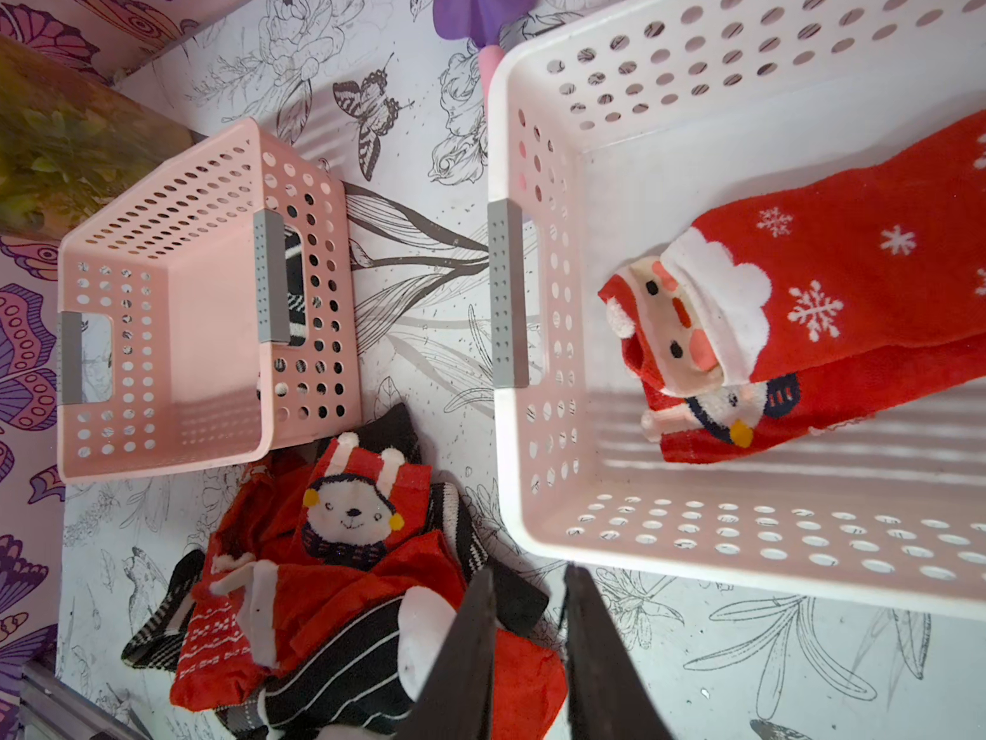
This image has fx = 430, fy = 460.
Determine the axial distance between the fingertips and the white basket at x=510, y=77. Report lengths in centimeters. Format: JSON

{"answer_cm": 16.6}

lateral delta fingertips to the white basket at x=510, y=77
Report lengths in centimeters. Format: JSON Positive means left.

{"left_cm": 1.0}

